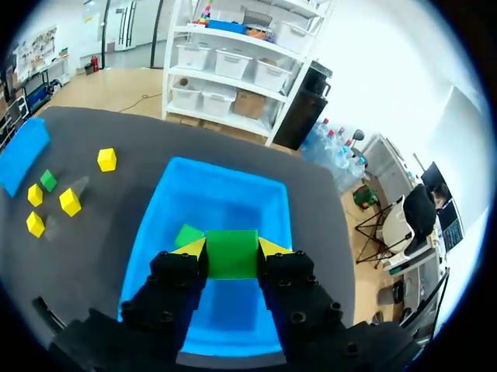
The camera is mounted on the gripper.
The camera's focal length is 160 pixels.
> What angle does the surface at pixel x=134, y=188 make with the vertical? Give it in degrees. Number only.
90
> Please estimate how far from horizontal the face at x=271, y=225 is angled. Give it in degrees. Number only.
86
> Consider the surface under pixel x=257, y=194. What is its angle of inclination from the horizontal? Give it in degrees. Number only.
87
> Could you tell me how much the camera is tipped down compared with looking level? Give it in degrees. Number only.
50
